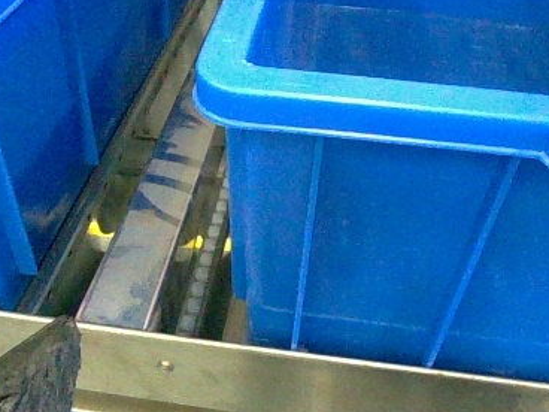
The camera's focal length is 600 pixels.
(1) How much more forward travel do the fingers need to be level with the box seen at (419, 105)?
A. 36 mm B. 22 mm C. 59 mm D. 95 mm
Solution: D
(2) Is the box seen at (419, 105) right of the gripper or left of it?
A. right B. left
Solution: A
